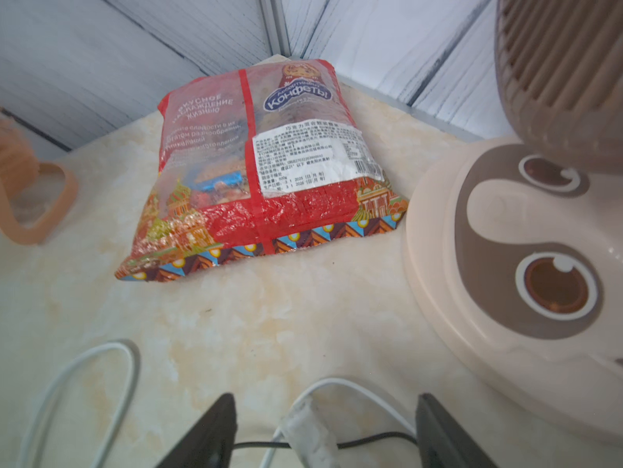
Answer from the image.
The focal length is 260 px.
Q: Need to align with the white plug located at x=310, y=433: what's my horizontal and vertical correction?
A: 1.0 cm left, 6.4 cm down
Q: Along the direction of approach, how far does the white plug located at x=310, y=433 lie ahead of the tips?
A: 2.3 cm
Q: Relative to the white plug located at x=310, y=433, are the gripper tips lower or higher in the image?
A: higher
